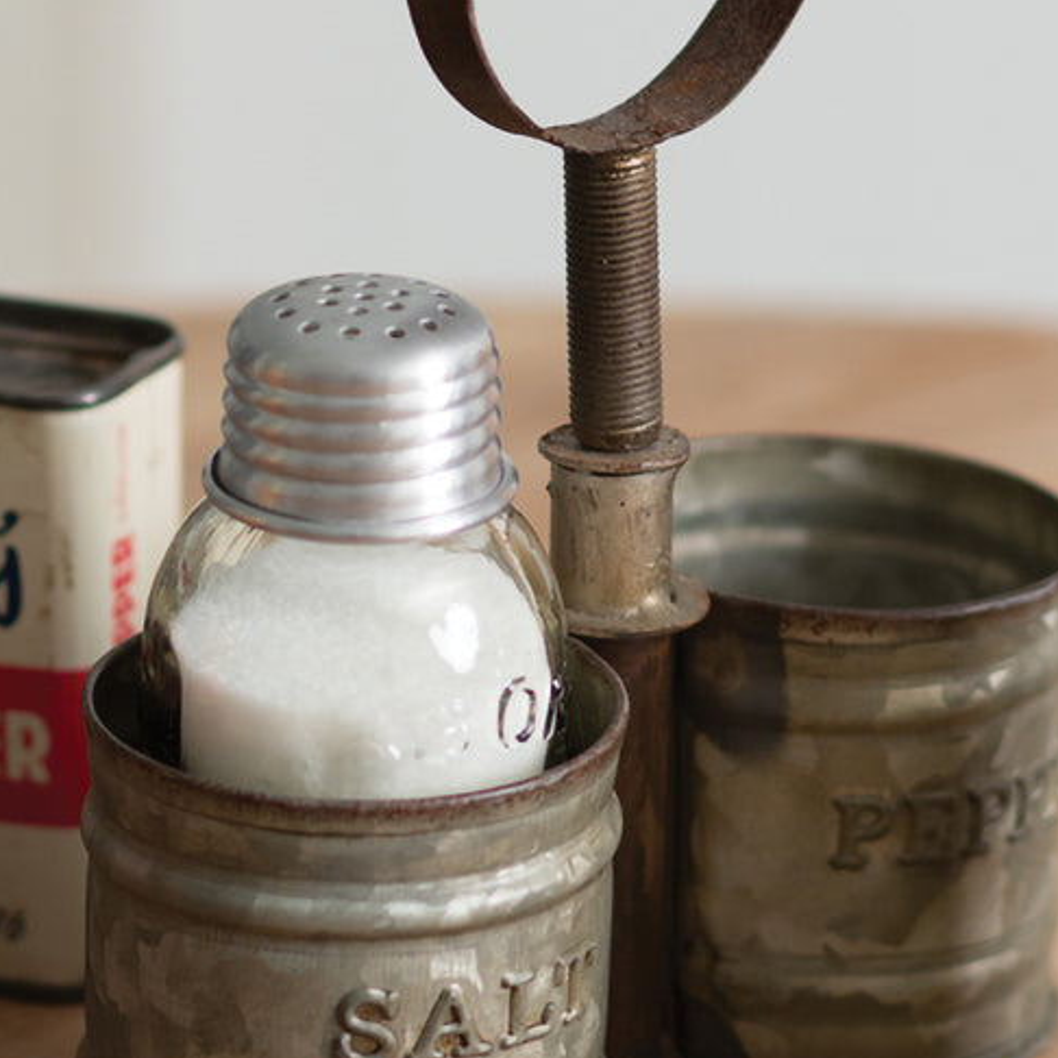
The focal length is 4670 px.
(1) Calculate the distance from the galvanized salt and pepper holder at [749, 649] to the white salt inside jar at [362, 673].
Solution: Estimated: 6.7 cm.
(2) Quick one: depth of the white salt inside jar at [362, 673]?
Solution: I'd say 51.2 cm.
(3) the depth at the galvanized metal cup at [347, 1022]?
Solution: The camera is 51.8 cm from the galvanized metal cup at [347, 1022].
